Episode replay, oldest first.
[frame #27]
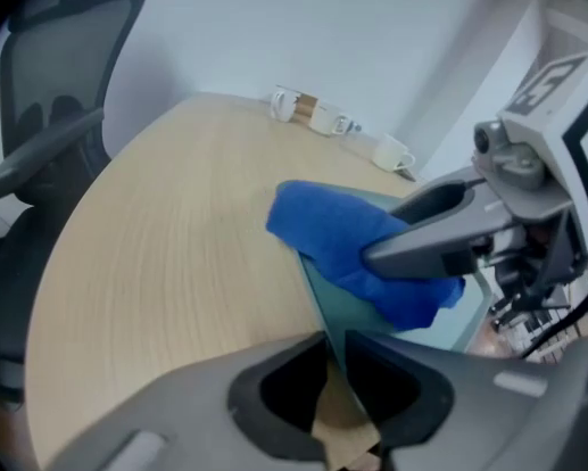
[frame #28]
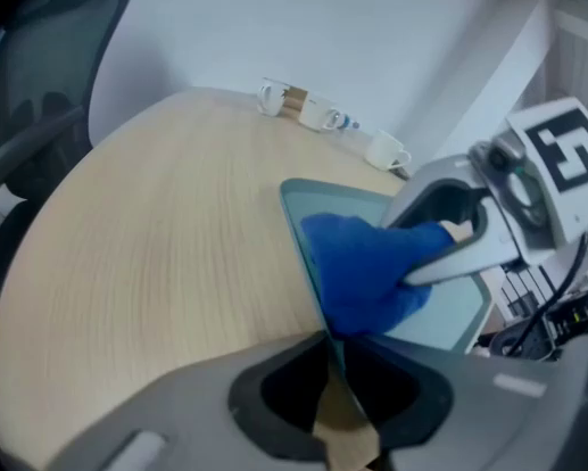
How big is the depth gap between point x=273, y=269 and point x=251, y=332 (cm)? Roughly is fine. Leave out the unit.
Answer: 3
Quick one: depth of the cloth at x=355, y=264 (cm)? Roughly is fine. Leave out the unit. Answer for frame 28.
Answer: 10
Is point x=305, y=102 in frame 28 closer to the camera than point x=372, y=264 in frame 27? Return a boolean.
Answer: false
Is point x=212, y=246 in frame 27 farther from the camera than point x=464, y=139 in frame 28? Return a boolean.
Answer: false
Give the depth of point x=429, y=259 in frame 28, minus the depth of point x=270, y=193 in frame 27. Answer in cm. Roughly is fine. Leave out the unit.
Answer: -10
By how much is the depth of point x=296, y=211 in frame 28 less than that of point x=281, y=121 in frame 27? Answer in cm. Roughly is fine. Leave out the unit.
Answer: 28
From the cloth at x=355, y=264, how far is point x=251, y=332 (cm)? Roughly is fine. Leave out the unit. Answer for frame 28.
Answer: 8
